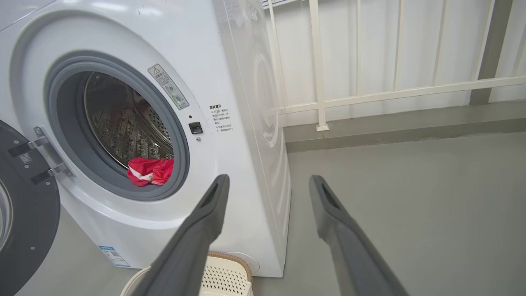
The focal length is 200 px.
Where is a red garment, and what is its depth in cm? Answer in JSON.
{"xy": [148, 171], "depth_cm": 53.6}
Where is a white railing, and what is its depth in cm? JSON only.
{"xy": [477, 83], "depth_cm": 92.5}
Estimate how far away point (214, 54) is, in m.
0.290
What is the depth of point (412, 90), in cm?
101.0
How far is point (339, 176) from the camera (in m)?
0.907
